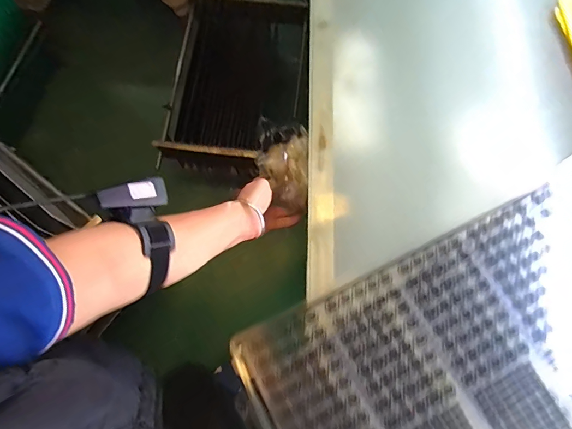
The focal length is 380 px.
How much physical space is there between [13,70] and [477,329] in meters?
1.683

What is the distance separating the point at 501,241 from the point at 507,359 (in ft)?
0.467

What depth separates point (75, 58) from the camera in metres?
1.561

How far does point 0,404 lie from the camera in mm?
170

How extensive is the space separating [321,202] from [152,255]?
22.7 cm

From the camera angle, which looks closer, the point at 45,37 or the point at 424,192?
the point at 424,192

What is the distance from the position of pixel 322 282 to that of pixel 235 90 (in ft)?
3.385

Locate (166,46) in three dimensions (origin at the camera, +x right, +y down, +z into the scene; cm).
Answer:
(-51.6, -72.6, 163.8)

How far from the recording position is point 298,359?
439mm

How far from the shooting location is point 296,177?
545mm

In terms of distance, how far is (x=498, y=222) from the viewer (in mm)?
489

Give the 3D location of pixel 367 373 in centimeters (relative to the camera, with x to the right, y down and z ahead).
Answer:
(9.4, 18.3, 43.7)

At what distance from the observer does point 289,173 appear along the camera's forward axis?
0.541 meters

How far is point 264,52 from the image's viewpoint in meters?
1.327

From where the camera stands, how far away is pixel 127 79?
5.424ft

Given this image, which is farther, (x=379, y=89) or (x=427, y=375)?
(x=379, y=89)

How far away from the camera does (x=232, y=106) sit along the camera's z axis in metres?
1.350

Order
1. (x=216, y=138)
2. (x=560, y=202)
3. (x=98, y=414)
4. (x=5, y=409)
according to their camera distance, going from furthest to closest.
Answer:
(x=216, y=138) > (x=560, y=202) > (x=98, y=414) > (x=5, y=409)

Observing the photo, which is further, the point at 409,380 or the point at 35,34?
the point at 35,34

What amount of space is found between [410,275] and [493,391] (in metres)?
0.156

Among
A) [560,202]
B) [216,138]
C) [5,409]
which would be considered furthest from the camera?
[216,138]

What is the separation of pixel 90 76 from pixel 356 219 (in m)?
1.495

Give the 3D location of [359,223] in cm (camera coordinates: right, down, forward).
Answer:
(11.6, 1.4, 59.7)
